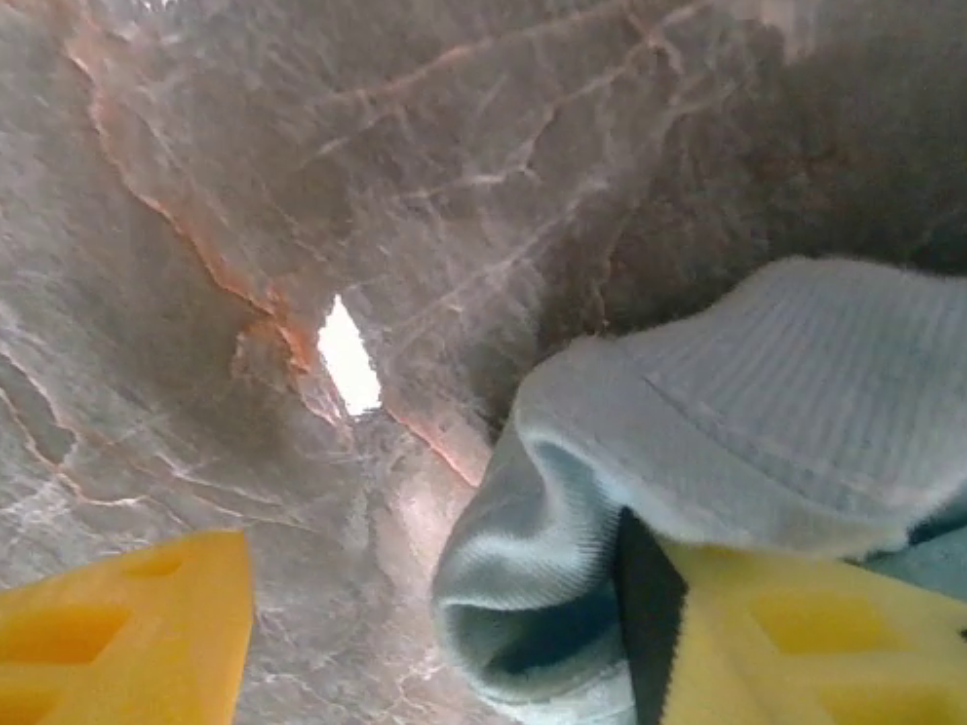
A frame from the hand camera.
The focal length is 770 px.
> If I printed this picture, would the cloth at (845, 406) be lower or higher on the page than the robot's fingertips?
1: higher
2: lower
1
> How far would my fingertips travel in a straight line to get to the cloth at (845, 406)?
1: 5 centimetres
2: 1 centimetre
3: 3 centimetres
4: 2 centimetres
1
